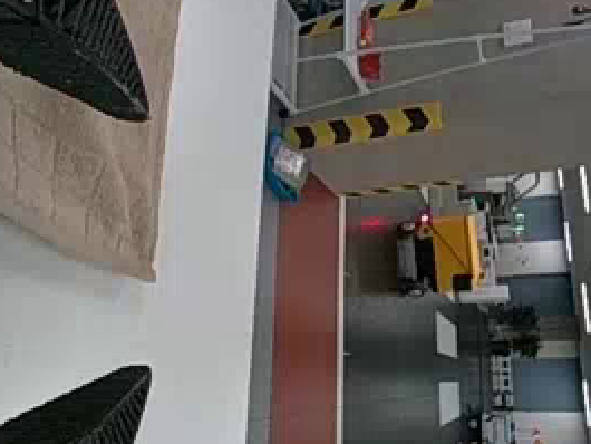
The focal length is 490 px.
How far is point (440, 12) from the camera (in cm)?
234.8
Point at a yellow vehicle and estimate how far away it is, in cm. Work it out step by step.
Position in the image: (438, 242)
Edge pixels: (438, 218), (442, 290)
Size in pixels = √((442 − 438)² + (290 − 218)²) = 72 px
Actual size ≈ 68.9 cm
Depth = focal length × actual size / size in pixels = 490 × 68.9 / 72 = 468.9 cm
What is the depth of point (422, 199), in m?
6.286
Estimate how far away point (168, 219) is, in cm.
39.9
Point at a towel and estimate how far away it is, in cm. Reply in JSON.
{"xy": [56, 166], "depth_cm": 29.1}
